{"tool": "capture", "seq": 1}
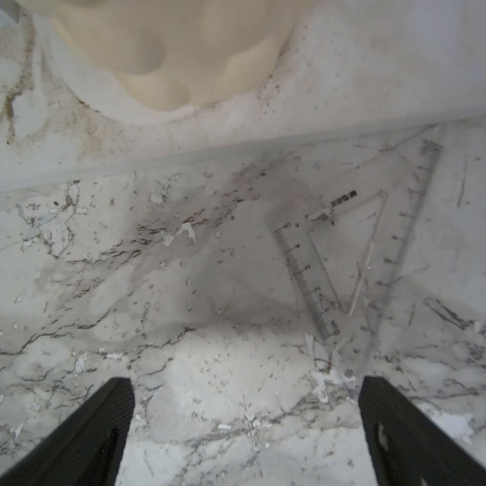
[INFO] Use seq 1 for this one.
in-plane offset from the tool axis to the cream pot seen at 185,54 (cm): left by 1.6 / up by 9.7
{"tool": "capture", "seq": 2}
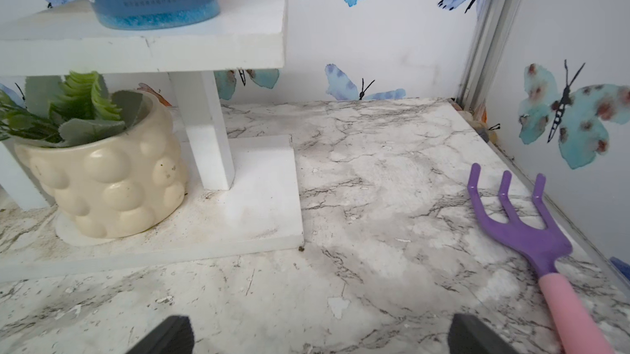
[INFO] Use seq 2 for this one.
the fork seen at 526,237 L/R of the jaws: right
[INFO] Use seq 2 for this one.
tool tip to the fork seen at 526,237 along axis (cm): 12.6
